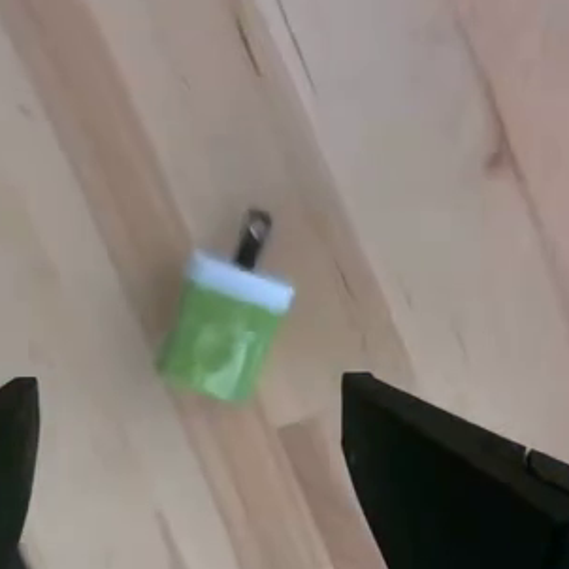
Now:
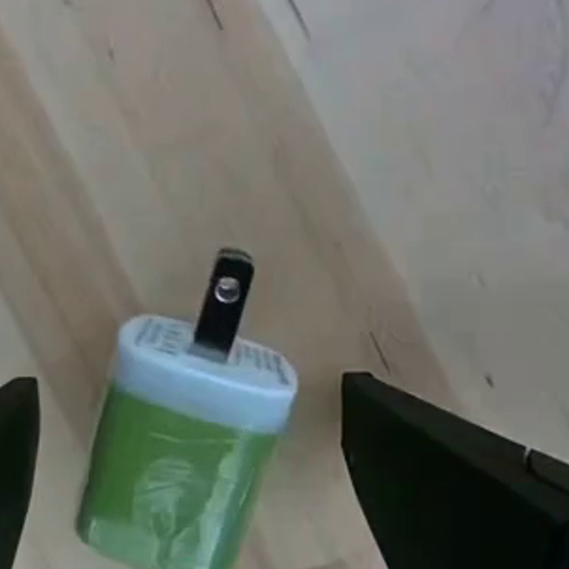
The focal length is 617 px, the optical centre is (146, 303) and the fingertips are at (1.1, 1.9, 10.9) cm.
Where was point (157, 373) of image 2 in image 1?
[216, 273]
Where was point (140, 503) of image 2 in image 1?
[198, 346]
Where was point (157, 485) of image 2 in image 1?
[208, 334]
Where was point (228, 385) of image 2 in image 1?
[256, 281]
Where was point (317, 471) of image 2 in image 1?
[303, 365]
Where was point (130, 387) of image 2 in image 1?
[200, 280]
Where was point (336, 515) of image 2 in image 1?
[313, 389]
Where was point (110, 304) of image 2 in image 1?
[173, 243]
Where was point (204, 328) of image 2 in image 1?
[241, 255]
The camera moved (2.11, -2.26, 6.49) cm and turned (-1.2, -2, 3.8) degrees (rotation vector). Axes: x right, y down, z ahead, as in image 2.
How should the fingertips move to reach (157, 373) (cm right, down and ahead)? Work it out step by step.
In image 1: (216, 273)
Lens distortion: small
Corrected for the turn = (216, 273) rotated by (1.2, 2, -3.8) degrees = (235, 255)
Disparity in y = 255 - 373 = -118 px
Pixels from centre = 255 - 303 = -48 px
Depth = (focal length * move down - pixels from centre * move ahead) / disparity = (617 * (-2.26) - (-48) * 6.49) / (-118) = (-1394.42 - (-311.52)) / (-118) = -1082.9 / (-118) = 9.2 cm
Right of the camera = (x - centre x) * depth / focal length = (157 - 146) * 9.2 / 617 = 0.2 cm
Down from the camera = (y - centre y) * depth / focal length = (373 - 303) * 9.2 / 617 = 1.0 cm
From the fingertips = (right, down, depth) - fingertips = (0.2, 1.0, 9.2) - (1.1, 1.9, 10.9) = (-0.9, -0.9, -1.7) cm
Would the fingertips close on that exact spot? maybe
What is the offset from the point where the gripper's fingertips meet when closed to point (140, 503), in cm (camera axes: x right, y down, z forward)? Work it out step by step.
In image 1: (198, 346)
Lens distortion: small
Corrected for the turn = (198, 346) rotated by (1.2, 2, -3.8) degrees = (222, 329)
Disparity in y = 329 - 503 = -174 px
Pixels from centre = 329 - 303 = 26 px
Depth = (focal length * move down - pixels from centre * move ahead) / disparity = (617 * (-2.26) - 26 * 6.49) / (-174) = (-1394.42 - 168.74) / (-174) = -1563.16 / (-174) = 9.0 cm
Right of the camera = (x - centre x) * depth / focal length = (140 - 146) * 9.0 / 617 = -0.1 cm
Down from the camera = (y - centre y) * depth / focal length = (503 - 303) * 9.0 / 617 = 2.9 cm
From the fingertips = (right, down, depth) - fingertips = (-0.1, 2.9, 9.0) - (1.1, 1.9, 10.9) = (-1.2, 1.0, -1.9) cm
Would the fingertips close on that exact spot? yes
